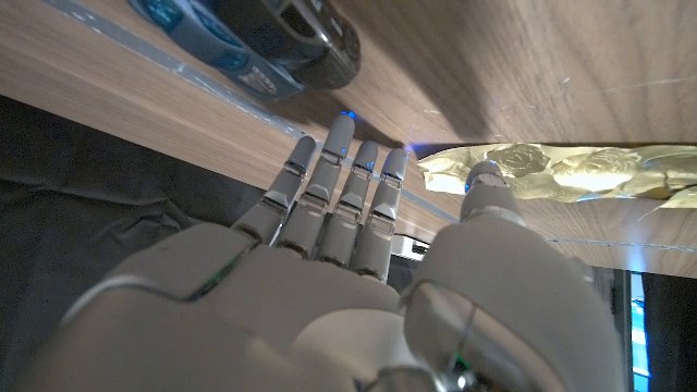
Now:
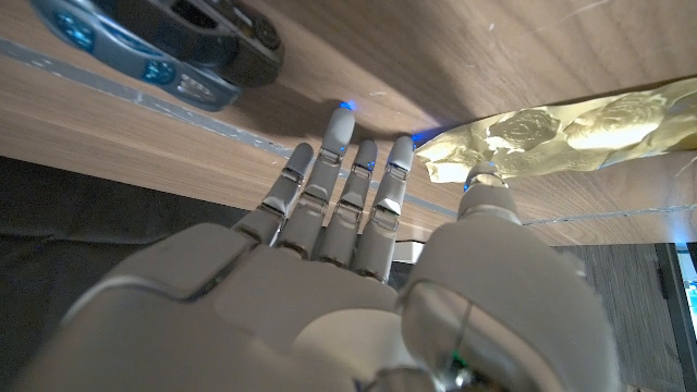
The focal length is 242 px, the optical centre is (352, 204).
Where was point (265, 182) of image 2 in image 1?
[278, 163]
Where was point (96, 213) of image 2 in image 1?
[91, 168]
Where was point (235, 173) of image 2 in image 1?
[253, 152]
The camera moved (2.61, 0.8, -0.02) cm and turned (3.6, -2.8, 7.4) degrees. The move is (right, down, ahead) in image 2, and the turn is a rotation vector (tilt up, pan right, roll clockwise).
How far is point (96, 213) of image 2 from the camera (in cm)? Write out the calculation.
In image 1: (91, 168)
Lens distortion: small
With the camera's turn undone = (91, 168) rotated by (-3.6, 2.8, -7.4) degrees = (115, 216)
Parallax in x = 115 − 96 = 19 px
Pixels from centre = 115 − 352 = -237 px
Depth = (focal length × move right − pixels from centre × move ahead) / parallax = (242 × 2.61 − (-237) × (-0.02)) / 19 = (631.62 − 4.74) / 19 = 626.88 / 19 = 33.0 cm
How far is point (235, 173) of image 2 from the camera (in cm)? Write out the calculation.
In image 1: (253, 152)
Lens distortion: small
With the camera's turn undone = (253, 152) rotated by (-3.6, 2.8, -7.4) degrees = (263, 180)
Parallax in x = 263 − 235 = 28 px
Pixels from centre = 263 − 352 = -89 px
Depth = (focal length × move right − pixels from centre × move ahead) / parallax = (242 × 2.61 − (-89) × (-0.02)) / 28 = (631.62 − 1.78) / 28 = 629.84 / 28 = 22.5 cm
